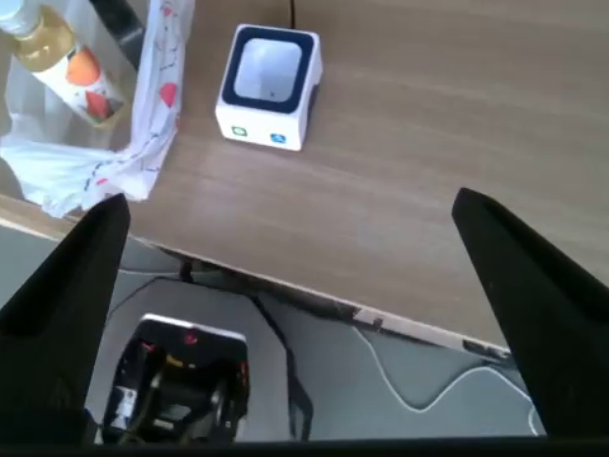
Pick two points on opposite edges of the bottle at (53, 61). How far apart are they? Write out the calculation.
Real size ≈ 5.7 cm
Edges: (36, 76), (78, 39)
Apparent size = √((78 - 36)² + (76 - 39)²) = 56 px
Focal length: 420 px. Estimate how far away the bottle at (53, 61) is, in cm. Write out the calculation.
Distance = focal length · real size / apparent size = 420 · 5.7 / 56 = 42.8 cm
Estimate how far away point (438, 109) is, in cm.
45.2
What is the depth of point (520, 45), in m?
0.459
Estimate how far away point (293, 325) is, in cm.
109.2
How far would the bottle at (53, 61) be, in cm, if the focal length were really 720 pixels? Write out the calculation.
Distance = focal length · real size / apparent size = 720 · 5.7 / 56 = 73.3 cm
